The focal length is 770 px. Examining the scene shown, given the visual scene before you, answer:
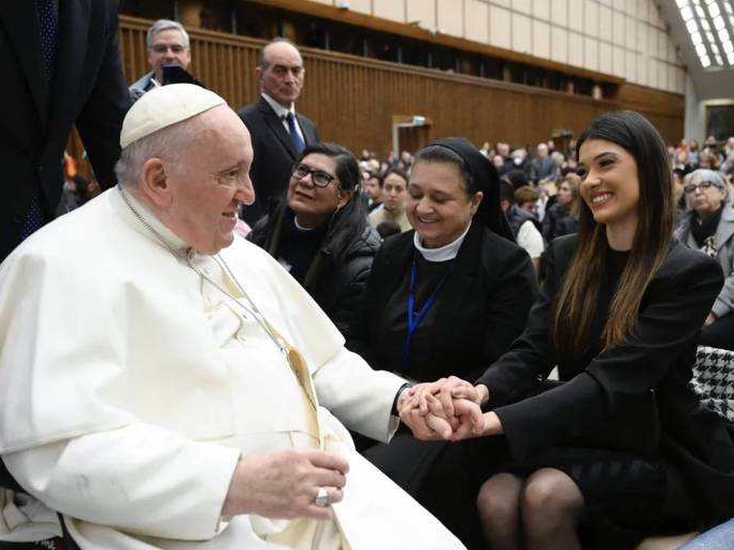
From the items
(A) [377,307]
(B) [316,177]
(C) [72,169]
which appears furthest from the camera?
(C) [72,169]

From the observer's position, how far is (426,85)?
57.1 feet

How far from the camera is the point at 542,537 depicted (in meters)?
1.89

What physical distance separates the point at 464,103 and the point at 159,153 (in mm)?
17979

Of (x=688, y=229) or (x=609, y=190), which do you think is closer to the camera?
(x=609, y=190)

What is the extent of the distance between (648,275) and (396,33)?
15065 mm

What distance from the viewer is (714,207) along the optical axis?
4963mm

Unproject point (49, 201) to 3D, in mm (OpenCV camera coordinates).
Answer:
(-749, -174, 1825)

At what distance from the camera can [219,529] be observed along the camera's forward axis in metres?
1.27

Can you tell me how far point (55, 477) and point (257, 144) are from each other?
3088mm

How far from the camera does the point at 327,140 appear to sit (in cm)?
1452

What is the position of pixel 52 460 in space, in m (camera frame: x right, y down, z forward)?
(-0.50, 0.29, 1.22)

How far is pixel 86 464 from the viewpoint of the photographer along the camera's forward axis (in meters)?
1.19

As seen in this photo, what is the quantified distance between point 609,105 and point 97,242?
26095mm

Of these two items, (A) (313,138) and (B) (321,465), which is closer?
(B) (321,465)

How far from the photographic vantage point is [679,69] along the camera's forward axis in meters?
30.5

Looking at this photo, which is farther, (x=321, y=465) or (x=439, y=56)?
(x=439, y=56)

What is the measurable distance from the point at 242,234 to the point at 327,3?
11.5m

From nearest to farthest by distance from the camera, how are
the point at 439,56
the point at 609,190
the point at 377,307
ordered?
1. the point at 609,190
2. the point at 377,307
3. the point at 439,56

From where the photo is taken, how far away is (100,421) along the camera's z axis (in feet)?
4.01

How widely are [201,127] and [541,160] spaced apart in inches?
617

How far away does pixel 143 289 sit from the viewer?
1.39 meters

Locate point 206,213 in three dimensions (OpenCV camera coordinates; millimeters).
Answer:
(-301, -116, 1450)
